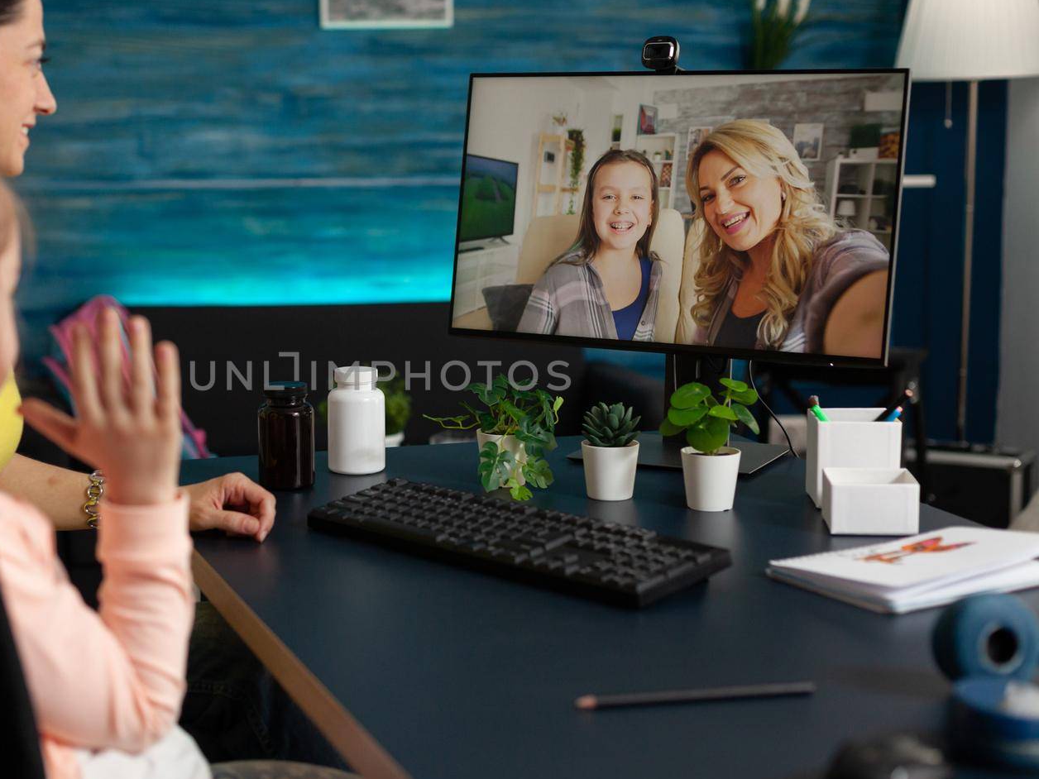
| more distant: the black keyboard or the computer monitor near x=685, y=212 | computer monitor |
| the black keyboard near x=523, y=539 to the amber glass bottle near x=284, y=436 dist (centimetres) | 38 |
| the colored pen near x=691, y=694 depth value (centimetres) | 147 |
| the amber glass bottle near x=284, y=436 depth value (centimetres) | 204 |
